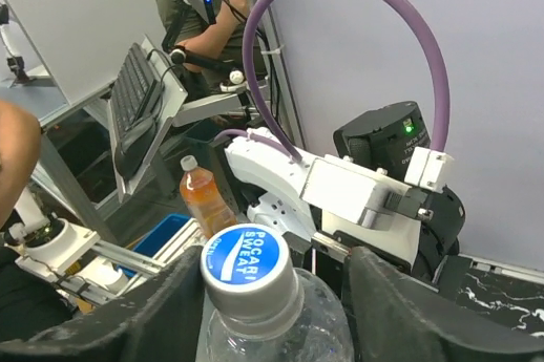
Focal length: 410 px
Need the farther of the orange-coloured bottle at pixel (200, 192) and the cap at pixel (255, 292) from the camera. the orange-coloured bottle
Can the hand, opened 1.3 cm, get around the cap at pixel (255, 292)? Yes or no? no
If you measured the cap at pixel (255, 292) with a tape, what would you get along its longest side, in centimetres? about 4.0 cm
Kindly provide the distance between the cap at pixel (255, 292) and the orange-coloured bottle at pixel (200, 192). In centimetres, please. about 73.8 cm
